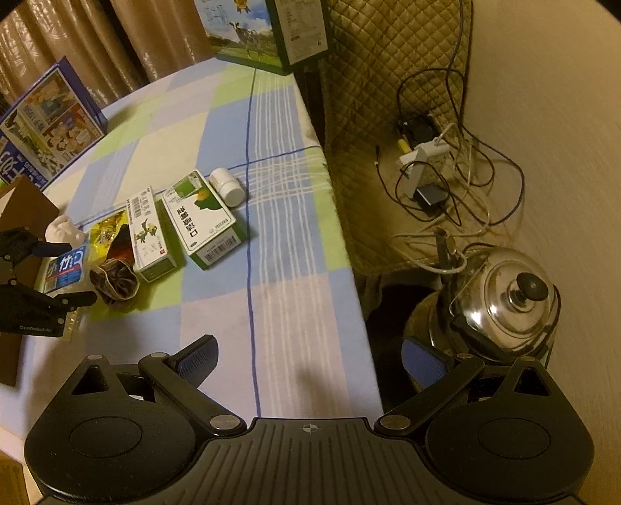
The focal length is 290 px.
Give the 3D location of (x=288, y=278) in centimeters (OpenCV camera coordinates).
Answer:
(-1.9, 0.9, 26.6)

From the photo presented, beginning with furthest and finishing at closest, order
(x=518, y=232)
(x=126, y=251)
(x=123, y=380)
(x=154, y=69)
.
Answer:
1. (x=154, y=69)
2. (x=518, y=232)
3. (x=126, y=251)
4. (x=123, y=380)

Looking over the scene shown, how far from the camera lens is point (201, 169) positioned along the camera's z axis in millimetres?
359

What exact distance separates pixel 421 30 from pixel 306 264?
65.8cm

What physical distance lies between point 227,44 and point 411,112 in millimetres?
506

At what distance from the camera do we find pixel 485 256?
0.414 metres

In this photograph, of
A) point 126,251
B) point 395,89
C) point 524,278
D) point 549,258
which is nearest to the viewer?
point 126,251

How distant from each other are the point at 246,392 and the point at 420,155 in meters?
0.554

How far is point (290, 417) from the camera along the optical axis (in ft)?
0.688

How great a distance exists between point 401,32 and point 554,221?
0.544m

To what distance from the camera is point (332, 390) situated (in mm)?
215

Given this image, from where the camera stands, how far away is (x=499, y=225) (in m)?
0.595

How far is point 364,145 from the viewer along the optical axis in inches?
29.88

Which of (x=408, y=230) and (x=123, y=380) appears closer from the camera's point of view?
(x=123, y=380)

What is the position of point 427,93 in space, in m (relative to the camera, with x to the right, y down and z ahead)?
(0.316, -0.470, 0.631)

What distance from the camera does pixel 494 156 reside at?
59.8 cm

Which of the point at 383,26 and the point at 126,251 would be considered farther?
the point at 383,26

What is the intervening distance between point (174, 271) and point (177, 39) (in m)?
1.521

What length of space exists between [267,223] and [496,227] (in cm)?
57.4

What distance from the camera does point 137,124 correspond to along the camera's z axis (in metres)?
0.467

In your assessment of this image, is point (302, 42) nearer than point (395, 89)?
Yes

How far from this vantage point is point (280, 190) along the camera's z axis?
0.315 metres

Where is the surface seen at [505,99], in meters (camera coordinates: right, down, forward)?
(0.451, -0.390, 0.474)
